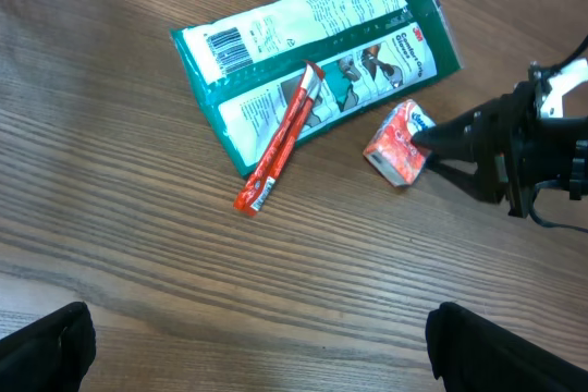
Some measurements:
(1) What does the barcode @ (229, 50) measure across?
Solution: 2.9 centimetres
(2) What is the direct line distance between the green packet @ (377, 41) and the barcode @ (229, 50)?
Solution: 15.6 centimetres
